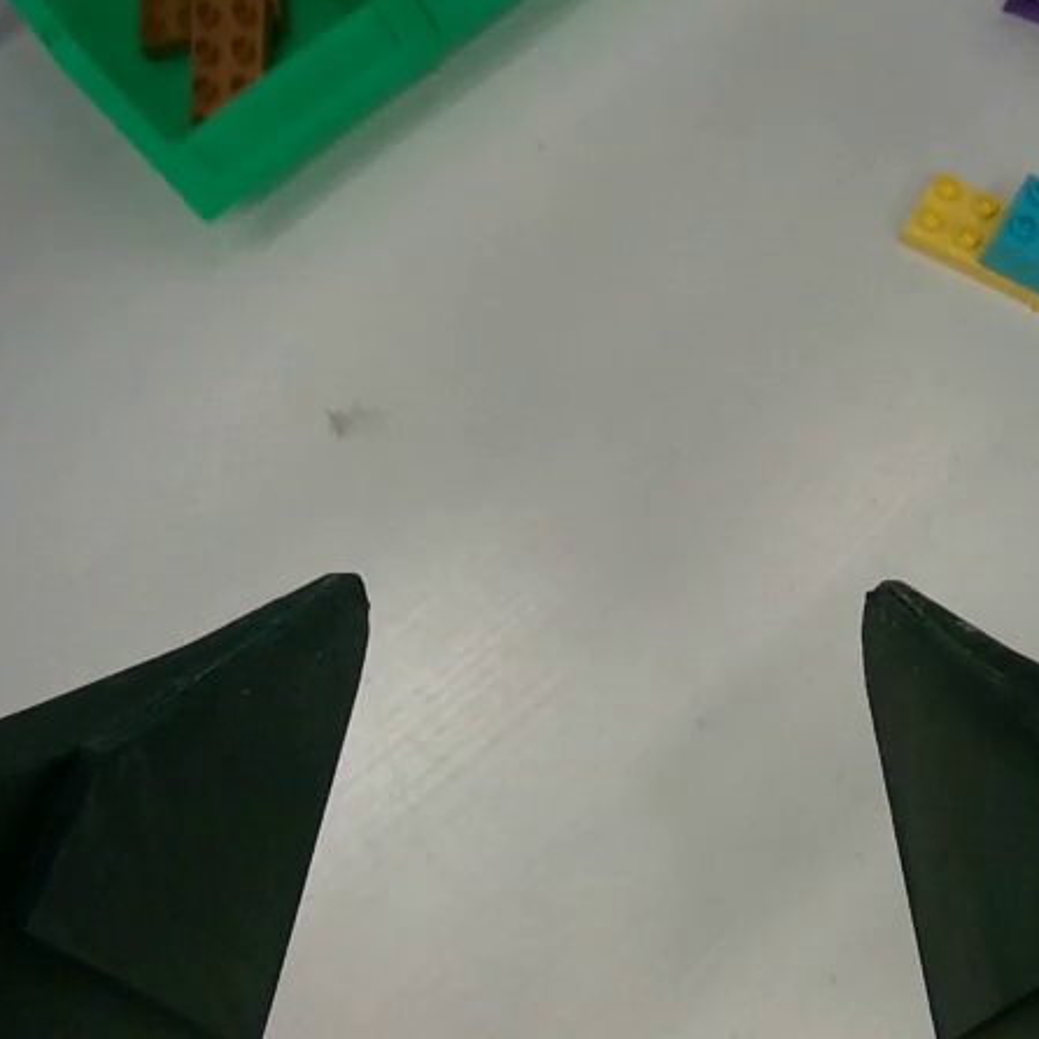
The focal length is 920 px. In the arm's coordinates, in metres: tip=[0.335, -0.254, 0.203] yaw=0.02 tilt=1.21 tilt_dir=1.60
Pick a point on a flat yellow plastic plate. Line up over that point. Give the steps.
Flat yellow plastic plate: pixel (946, 217)
Going straight down, the gripper lands at: (642, 707)
Offset right in the picture ≈ 0.119 m
Offset up in the picture ≈ 0.185 m
Picture right, in the arm's axes = (cos(yaw), sin(yaw)) = (cos(0.02), sin(0.02)) = (1.000, 0.020)
Picture up, in the arm's axes = (-sin(yaw), cos(yaw)) = (-0.020, 1.000)
Move = offset right · picture right + offset up · picture up = 0.119 · (1.000, 0.020) + 0.185 · (-0.020, 1.000) = (0.115, 0.187) m
Goal = tip + move = (0.335, -0.254) + (0.115, 0.187) = (0.450, -0.067) m
Length of the move = √(0.115² + 0.187²) = 0.220 m
Lined up to begin with (within 0.02 m)? 0.220 ≥ 0.02, so no
